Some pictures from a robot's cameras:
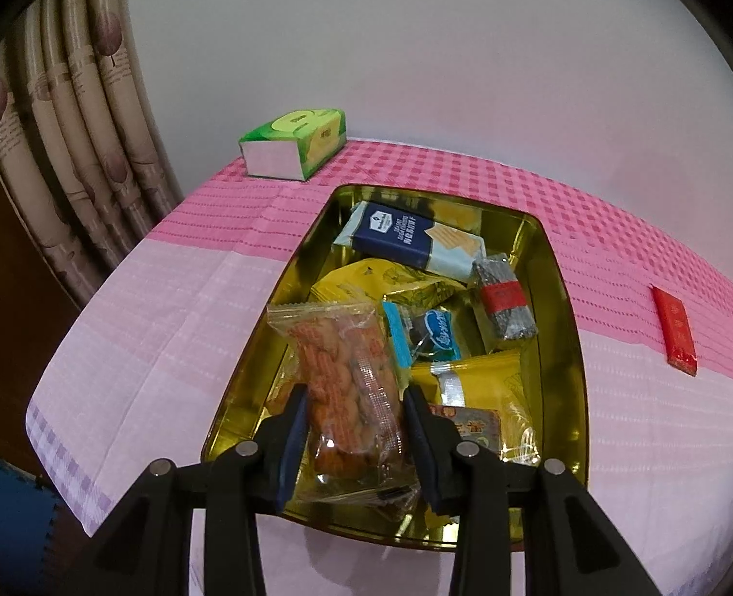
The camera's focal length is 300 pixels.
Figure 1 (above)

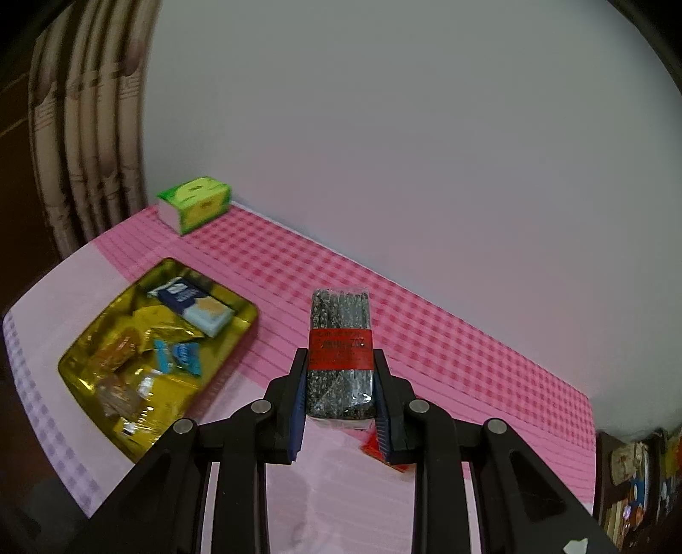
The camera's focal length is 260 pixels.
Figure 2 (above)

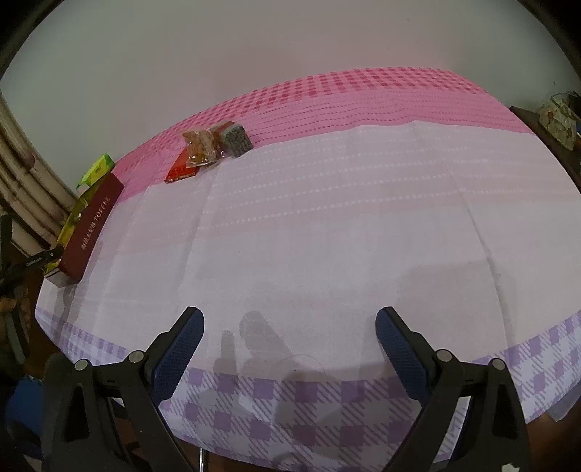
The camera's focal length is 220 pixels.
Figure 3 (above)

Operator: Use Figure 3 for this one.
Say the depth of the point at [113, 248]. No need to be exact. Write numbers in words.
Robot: twenty-five centimetres
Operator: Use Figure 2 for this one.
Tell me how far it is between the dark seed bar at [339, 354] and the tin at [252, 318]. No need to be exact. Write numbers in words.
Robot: twenty-four centimetres
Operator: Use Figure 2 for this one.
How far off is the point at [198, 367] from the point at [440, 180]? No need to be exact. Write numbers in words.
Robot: forty-two centimetres
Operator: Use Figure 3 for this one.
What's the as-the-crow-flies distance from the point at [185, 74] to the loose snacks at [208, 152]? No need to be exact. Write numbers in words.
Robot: thirty-six centimetres
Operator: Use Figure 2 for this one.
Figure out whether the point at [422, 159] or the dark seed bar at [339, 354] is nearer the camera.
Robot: the dark seed bar at [339, 354]
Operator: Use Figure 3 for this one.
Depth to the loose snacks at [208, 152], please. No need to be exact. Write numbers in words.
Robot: twenty-six centimetres
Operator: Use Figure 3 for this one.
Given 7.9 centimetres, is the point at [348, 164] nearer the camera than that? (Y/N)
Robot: N
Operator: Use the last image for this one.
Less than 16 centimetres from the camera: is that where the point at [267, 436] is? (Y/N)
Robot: Y
